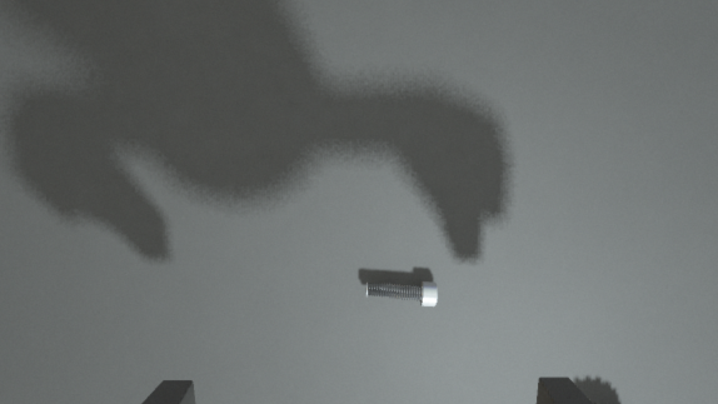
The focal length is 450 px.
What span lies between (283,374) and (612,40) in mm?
177

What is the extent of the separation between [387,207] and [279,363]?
80 mm

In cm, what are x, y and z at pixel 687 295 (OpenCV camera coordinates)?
(13.0, 3.7, 17.5)

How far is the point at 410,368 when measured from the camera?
0.185 m

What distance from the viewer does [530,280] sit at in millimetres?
175

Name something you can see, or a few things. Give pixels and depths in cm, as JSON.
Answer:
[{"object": "bolt", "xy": [405, 292], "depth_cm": 17.0}]

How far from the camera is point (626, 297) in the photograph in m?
0.176

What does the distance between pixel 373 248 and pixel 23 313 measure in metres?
0.142

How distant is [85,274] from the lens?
17.8 centimetres

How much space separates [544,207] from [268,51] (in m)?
0.115

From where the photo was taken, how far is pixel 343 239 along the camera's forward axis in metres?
0.172

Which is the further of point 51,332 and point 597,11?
point 51,332

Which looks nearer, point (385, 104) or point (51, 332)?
point (385, 104)

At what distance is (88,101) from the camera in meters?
0.162

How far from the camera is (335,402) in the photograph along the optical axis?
0.190 metres

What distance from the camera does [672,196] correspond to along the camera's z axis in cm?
16.5

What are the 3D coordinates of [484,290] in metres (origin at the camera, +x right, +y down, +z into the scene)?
(0.050, 0.035, 0.176)
